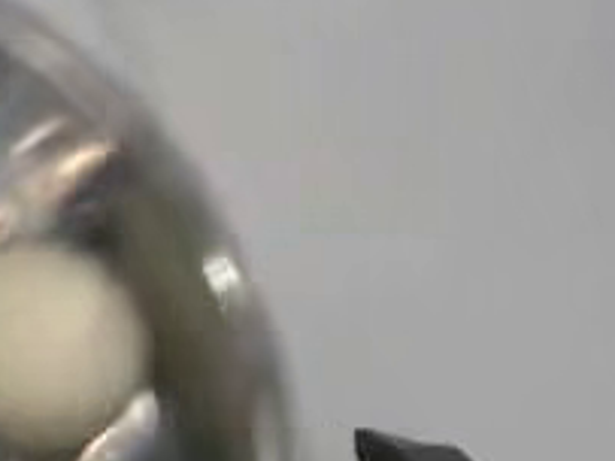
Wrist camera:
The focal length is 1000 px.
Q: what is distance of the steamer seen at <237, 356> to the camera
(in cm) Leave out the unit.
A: 35
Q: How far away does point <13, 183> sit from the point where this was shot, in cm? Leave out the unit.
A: 38
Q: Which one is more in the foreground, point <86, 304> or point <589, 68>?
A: point <86, 304>
